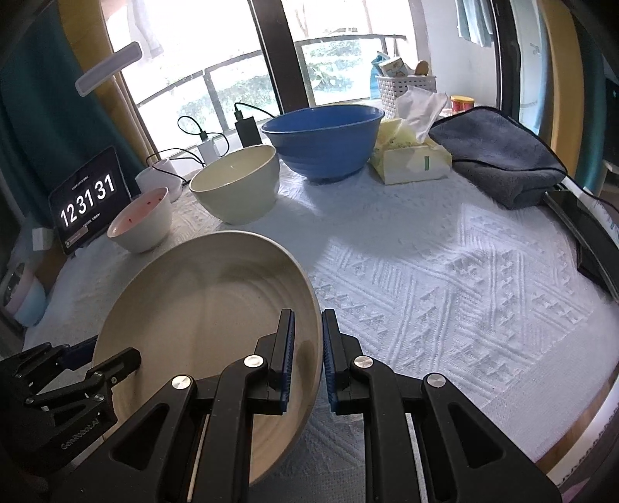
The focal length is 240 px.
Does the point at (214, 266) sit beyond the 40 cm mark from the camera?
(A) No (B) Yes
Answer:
(A) No
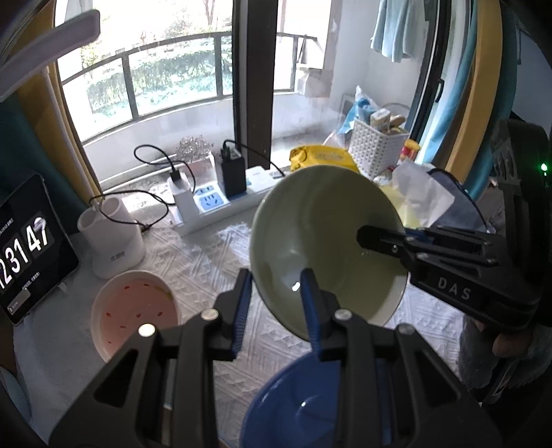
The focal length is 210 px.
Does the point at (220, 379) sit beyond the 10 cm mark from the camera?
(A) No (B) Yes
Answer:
(B) Yes
